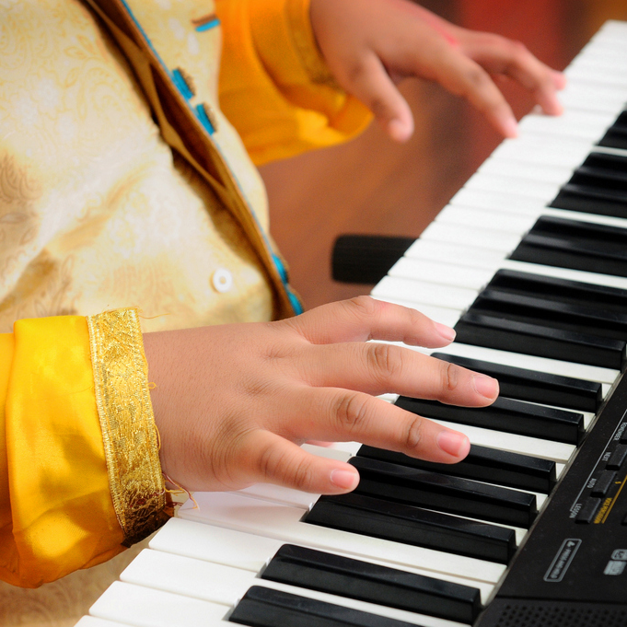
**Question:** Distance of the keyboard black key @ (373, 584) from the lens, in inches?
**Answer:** Close to 20.8 inches.

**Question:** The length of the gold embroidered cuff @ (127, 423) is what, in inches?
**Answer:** I'd put the gold embroidered cuff @ (127, 423) at 3.6 inches.

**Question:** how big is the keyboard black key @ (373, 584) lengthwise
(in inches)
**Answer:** About 3.1 inches.

